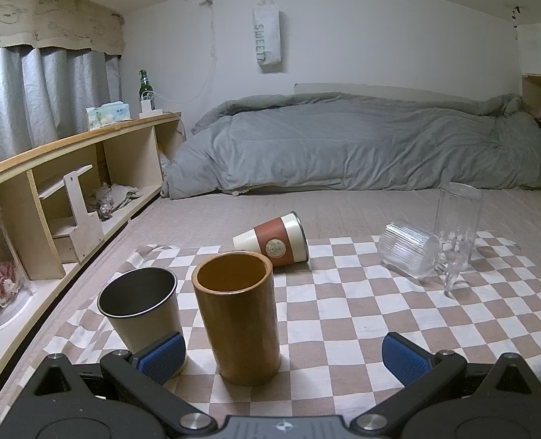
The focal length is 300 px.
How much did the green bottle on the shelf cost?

The photo cannot show its price.

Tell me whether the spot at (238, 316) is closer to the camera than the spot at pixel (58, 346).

yes

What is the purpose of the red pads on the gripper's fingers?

The pads are blue, not red.

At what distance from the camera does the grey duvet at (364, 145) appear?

41.1 in

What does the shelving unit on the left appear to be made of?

The shelving unit appears to be made of wood.

